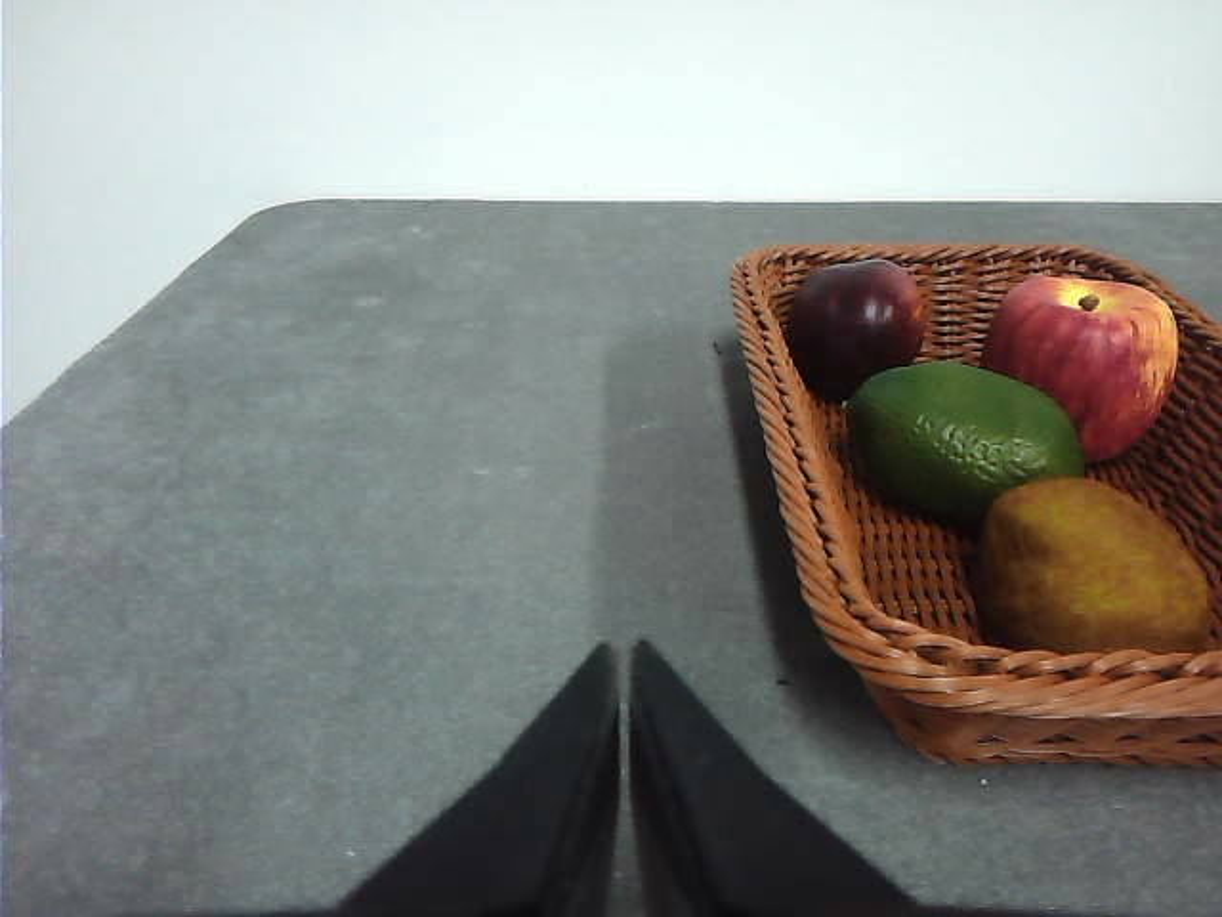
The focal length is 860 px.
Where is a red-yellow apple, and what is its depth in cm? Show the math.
Pixel: (1083, 356)
Edges: (1017, 284), (1160, 411)
Span in the image = sqrt((1160 - 1017)**2 + (411 - 284)**2) = 191 px
Physical span ~ 7.2 cm
Depth = focal length * physical span / span in the image = 860 * 7.2 / 191 = 32.4 cm
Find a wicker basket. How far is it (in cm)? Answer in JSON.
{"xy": [841, 553], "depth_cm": 22.9}
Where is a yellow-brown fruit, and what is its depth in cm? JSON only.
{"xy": [1095, 568], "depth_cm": 23.9}
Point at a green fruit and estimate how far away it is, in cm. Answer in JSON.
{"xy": [959, 438], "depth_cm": 30.0}
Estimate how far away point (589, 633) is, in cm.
29.2
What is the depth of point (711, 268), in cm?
58.4
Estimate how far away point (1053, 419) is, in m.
0.30
